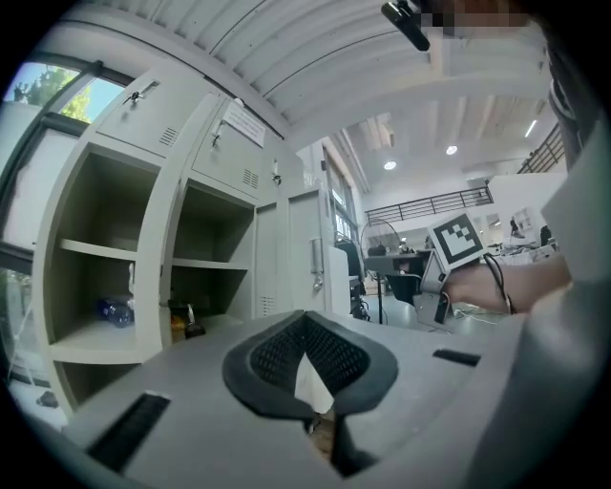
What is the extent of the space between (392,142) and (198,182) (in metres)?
6.00

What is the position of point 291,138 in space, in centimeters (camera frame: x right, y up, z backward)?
(-16.0, 126.3, -154.7)

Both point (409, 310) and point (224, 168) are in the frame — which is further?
point (409, 310)

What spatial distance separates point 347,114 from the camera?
120.1 cm

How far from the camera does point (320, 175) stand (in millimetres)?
2430

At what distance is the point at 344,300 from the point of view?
3.164 feet

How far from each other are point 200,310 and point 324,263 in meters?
0.64

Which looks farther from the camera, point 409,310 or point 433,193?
point 433,193

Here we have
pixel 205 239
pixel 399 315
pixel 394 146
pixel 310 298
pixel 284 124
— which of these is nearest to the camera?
pixel 310 298

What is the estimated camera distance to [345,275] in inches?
41.49

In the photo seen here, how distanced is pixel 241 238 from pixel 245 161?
30.3 cm

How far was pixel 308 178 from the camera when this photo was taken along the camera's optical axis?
1049mm

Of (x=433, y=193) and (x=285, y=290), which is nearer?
(x=285, y=290)

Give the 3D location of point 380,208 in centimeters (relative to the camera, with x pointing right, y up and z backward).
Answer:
(336.3, 142.8, -589.7)

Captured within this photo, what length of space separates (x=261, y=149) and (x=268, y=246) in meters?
0.45

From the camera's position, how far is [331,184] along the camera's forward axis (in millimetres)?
3793

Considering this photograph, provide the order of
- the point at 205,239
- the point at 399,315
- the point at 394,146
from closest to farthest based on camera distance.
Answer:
the point at 205,239 < the point at 399,315 < the point at 394,146

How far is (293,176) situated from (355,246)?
1920 mm

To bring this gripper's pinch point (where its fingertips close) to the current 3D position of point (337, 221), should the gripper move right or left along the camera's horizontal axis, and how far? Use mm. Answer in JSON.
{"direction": "right", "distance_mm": 846}

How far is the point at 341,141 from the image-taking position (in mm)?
4082

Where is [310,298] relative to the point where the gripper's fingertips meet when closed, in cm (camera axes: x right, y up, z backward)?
(0.8, -9.8, -25.1)

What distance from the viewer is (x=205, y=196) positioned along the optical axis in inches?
15.65

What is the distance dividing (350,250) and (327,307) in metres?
2.15

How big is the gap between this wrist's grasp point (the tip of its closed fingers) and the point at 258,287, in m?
0.41

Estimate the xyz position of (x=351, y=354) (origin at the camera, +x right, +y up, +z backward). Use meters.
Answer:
(0.024, -0.058, -0.060)

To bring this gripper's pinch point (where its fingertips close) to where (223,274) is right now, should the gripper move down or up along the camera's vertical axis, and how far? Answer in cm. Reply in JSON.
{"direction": "down", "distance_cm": 10.2}

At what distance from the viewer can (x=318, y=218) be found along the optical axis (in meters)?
0.40
